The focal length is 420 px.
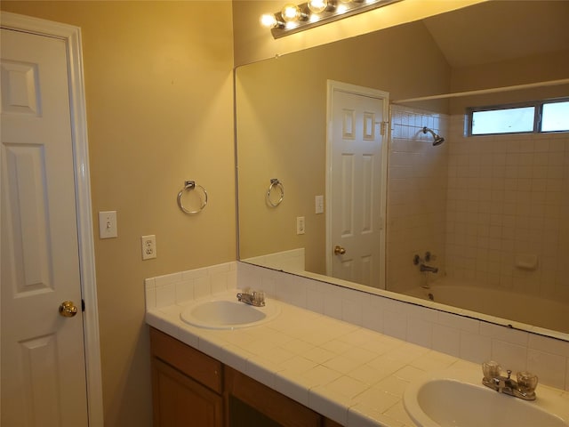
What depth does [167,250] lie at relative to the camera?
2021mm

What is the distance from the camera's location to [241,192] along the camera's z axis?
2.27m

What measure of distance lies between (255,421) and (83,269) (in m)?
0.97

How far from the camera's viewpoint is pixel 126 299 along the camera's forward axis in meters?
1.91

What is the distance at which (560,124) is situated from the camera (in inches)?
52.1

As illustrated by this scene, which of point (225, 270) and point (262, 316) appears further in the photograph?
point (225, 270)

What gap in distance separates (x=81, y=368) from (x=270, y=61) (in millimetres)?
1676

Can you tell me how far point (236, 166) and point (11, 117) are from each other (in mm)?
1039

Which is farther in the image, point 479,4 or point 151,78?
point 151,78

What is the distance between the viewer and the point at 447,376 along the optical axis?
4.35ft

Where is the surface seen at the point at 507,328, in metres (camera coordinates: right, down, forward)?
(0.72, 0.37, 1.35)

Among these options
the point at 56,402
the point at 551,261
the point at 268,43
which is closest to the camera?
the point at 551,261

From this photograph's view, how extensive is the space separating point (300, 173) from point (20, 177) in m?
1.22

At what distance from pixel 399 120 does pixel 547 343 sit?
965mm

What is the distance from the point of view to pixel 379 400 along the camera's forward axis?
1190 millimetres

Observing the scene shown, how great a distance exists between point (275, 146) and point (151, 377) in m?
1.31

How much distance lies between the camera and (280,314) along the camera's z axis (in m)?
1.90

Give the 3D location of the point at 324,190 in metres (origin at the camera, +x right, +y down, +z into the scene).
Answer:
(0.19, -0.11, 2.02)

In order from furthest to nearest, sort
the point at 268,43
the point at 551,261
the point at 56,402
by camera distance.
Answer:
the point at 268,43, the point at 56,402, the point at 551,261

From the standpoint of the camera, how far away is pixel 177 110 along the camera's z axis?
1994mm

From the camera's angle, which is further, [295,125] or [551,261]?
[295,125]

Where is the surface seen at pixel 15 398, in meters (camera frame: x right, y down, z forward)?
(-1.04, 0.72, 1.62)

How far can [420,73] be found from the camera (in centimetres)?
165
